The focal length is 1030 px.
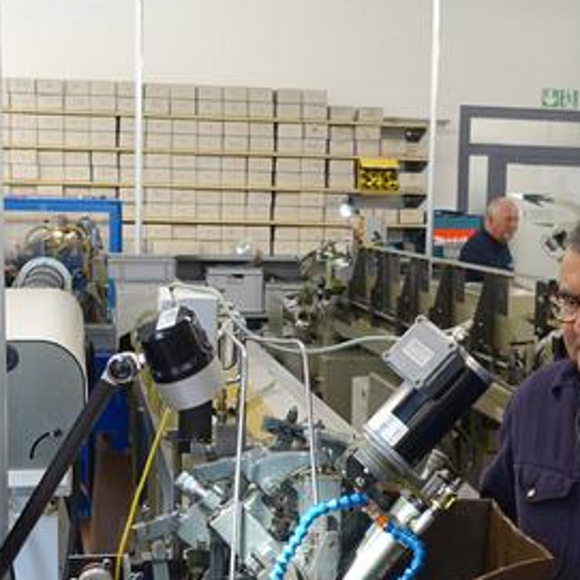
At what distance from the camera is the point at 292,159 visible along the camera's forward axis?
7.70 m

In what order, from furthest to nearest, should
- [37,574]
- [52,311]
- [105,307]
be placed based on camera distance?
[105,307]
[52,311]
[37,574]

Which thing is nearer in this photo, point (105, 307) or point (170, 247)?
point (105, 307)

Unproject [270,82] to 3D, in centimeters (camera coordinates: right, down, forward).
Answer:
(-16, -165, 842)

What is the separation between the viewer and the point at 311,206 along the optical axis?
7742mm

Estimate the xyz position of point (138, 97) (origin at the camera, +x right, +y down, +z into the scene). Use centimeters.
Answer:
(-96, -120, 653)

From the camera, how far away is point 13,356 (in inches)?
105

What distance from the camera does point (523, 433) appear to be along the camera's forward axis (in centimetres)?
180

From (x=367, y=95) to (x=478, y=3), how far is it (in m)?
1.20

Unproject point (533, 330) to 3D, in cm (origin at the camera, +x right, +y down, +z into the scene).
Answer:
(95, 16, 407)

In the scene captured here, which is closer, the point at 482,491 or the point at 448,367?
the point at 448,367

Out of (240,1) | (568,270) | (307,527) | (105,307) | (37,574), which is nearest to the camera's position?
(307,527)

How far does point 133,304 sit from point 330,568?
4.01 metres

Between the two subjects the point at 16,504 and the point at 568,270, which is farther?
the point at 16,504

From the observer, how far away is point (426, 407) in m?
1.36

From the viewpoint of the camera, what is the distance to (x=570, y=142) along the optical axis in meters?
8.96

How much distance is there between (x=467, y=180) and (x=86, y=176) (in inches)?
128

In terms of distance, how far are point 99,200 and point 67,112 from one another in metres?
0.70

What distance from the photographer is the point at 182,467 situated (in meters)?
2.22

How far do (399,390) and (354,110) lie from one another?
6693 mm

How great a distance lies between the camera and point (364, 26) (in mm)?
8596

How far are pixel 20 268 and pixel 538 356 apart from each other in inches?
95.2

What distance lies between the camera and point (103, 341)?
4.87 meters
